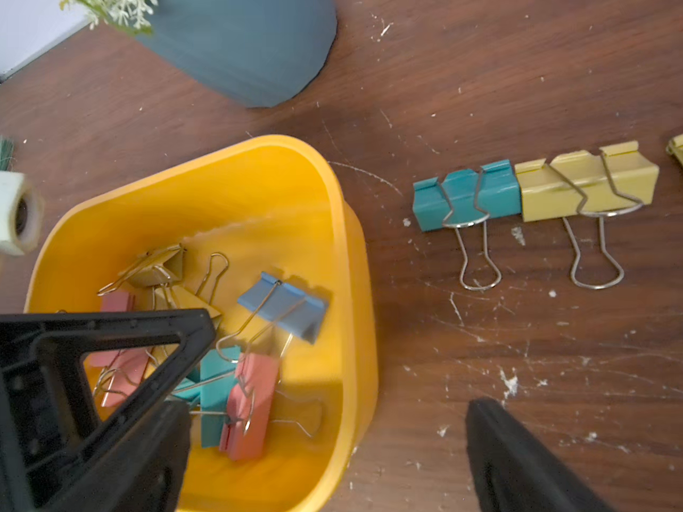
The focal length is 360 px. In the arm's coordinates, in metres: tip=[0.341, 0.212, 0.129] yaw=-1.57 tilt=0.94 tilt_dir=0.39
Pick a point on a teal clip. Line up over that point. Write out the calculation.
Teal clip: at (467, 195)
Going straight down, the gripper lands at: (411, 399)
Gap right in the image ≈ 0.042 m
Gap up in the image ≈ 0.093 m
Image right, in the arm's axes = (cos(yaw), sin(yaw)) = (cos(-1.57), sin(-1.57)) = (0.001, -1.000)
Image up, in the arm's axes = (-sin(yaw), cos(yaw)) = (1.000, 0.001)
Move = gap right · image right + gap up · image up = 0.042 · (0.001, -1.000) + 0.093 · (1.000, 0.001) = (0.093, -0.042) m
Target = tip + move = (0.341, 0.212) + (0.093, -0.042) = (0.434, 0.170) m
Length of the move = √(0.093² + (-0.042)²) = 0.102 m
Already lined up (within 0.02 m)? 0.102 ≥ 0.02, so no
